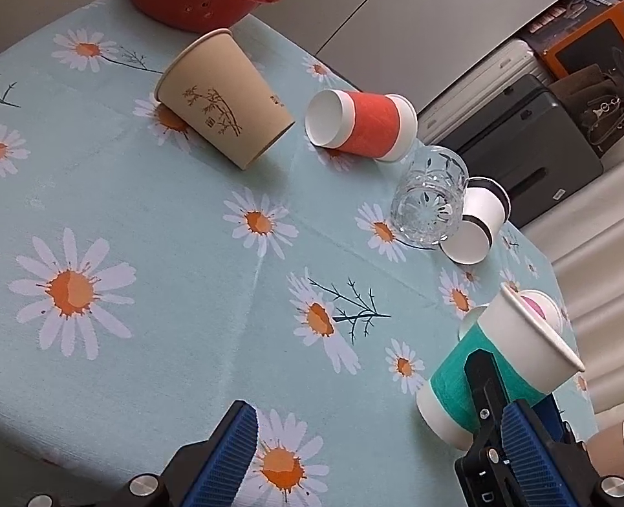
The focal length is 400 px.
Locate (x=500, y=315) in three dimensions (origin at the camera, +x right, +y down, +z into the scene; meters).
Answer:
(0.105, 0.033, 0.204)

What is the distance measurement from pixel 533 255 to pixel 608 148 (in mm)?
905

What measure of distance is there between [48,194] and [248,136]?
13.2 cm

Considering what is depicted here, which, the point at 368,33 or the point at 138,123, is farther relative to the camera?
the point at 368,33

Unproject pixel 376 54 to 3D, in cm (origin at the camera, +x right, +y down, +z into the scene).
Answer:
(23.1, -82.6, 149.0)

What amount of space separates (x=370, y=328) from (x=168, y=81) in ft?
0.731

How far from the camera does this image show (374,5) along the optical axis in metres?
1.341

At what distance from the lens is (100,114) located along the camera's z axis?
23.4 cm

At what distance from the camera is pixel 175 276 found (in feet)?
0.685

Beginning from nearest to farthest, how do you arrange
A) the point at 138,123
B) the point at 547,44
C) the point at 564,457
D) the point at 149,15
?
the point at 564,457, the point at 138,123, the point at 149,15, the point at 547,44

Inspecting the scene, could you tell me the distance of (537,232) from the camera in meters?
1.290

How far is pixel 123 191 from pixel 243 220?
0.083 metres

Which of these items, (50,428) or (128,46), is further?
(128,46)

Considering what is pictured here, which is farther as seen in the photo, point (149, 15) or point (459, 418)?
point (149, 15)

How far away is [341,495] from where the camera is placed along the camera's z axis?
0.610 feet

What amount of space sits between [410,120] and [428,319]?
0.197 meters

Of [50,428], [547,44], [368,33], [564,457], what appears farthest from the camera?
[368,33]

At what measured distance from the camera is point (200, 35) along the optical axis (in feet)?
1.180

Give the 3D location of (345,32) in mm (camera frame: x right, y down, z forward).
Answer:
(98, -898, 1442)

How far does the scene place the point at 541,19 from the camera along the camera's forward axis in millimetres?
1224

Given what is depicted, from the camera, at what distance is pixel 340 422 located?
21.6cm

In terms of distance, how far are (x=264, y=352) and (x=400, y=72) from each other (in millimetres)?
1592

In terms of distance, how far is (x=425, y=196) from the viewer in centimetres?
34.7
